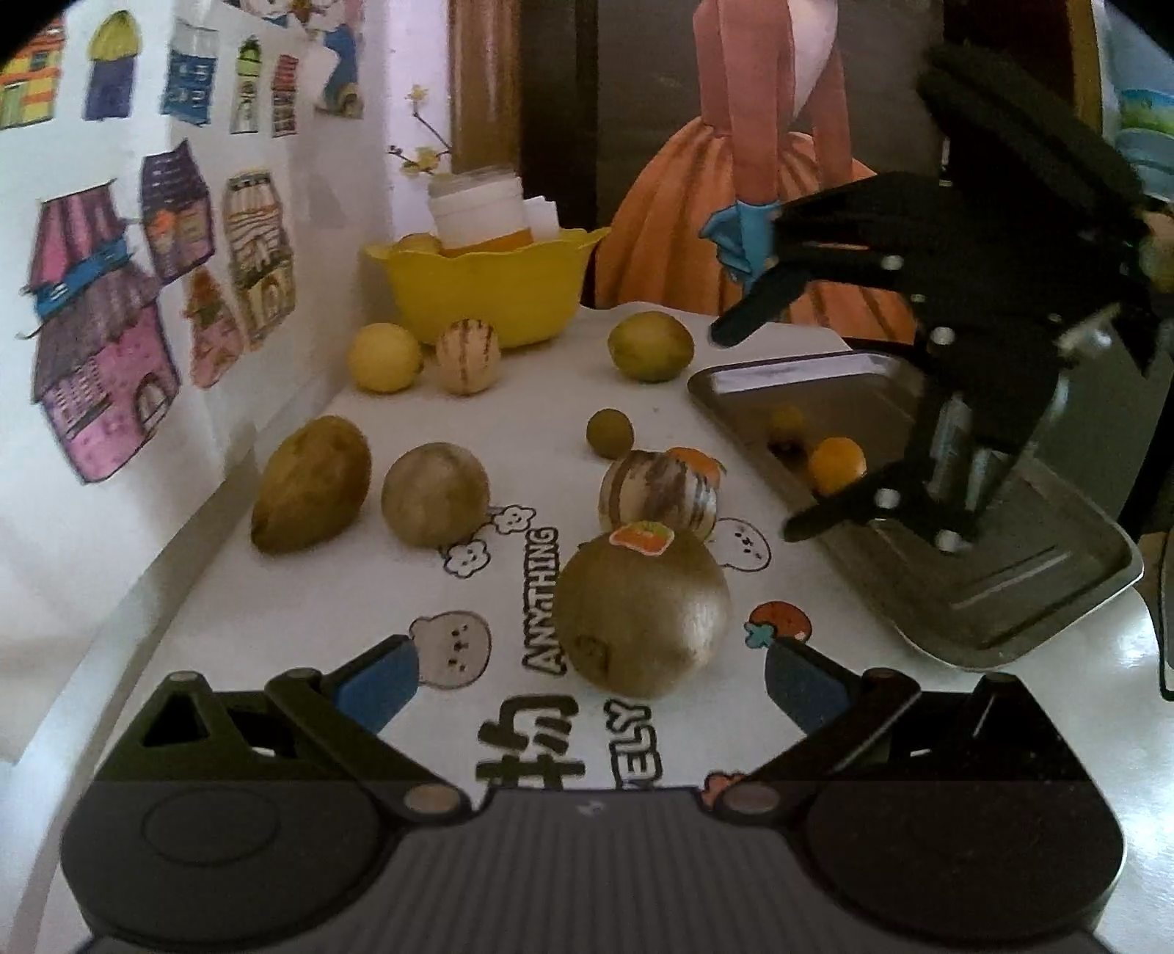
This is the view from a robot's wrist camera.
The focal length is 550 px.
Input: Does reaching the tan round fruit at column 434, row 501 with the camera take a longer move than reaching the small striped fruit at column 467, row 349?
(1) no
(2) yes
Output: 1
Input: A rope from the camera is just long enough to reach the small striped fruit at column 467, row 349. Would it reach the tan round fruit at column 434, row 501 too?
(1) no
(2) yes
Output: 2
